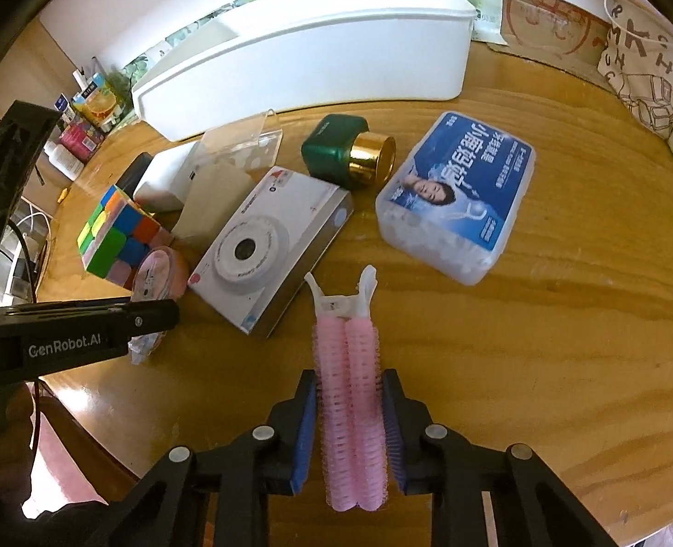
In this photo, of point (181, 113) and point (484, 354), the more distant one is point (181, 113).
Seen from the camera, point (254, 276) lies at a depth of five inches.
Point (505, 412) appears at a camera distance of four inches.
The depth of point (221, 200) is six inches.
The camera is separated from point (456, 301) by five inches.
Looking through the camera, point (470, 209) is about four inches away.
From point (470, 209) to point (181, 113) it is ten inches.
